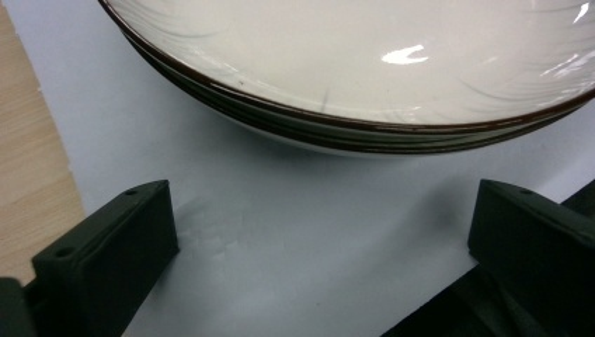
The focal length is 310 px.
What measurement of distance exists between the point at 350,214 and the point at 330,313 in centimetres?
3.1

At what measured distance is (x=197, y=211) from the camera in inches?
3.93

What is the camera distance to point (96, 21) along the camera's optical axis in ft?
0.425

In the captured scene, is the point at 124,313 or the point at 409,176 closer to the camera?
the point at 124,313

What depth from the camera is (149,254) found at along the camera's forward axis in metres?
0.072

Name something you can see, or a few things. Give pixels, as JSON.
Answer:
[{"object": "wide plate", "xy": [351, 63]}]

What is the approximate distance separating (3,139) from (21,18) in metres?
0.052

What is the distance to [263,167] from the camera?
0.106 metres

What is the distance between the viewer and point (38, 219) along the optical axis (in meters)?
0.116

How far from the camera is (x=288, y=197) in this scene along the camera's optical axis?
0.102 meters

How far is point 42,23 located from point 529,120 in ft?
0.586

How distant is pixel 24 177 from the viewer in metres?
0.123

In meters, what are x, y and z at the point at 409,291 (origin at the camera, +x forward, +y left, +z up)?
(0.092, -0.034, -0.037)

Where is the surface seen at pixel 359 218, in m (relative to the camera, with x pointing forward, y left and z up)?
(0.100, -0.021, -0.016)

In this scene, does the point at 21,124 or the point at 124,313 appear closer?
the point at 124,313

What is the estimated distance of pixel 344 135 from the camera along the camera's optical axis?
0.066 meters

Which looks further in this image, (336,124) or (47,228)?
(47,228)

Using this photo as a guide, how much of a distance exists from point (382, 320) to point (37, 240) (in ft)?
0.415
